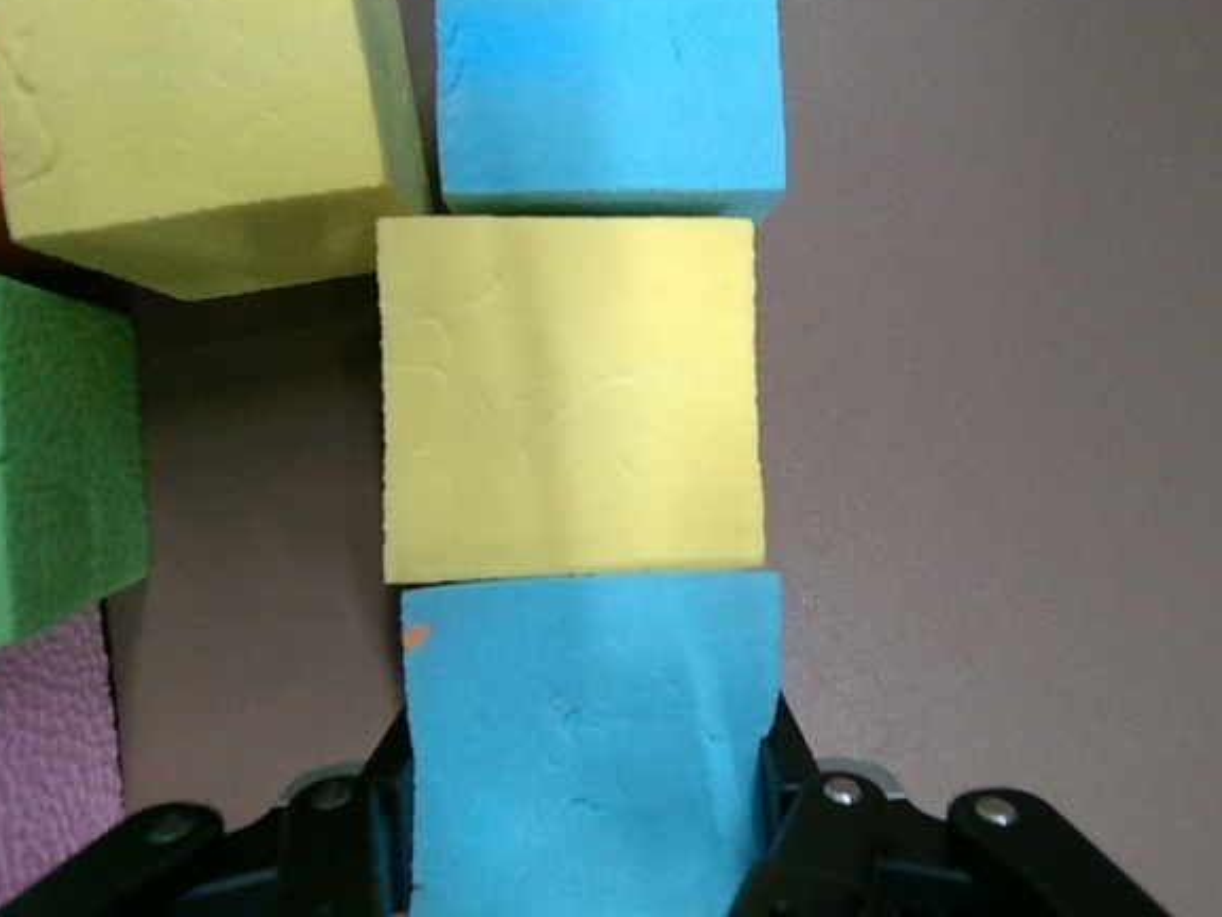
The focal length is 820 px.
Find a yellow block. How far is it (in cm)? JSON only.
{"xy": [568, 356], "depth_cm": 13.5}
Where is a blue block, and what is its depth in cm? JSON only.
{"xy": [611, 60], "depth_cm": 13.9}
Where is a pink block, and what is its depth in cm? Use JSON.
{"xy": [45, 738], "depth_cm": 15.7}
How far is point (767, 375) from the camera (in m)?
0.201
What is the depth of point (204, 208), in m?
0.129
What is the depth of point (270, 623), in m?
0.186
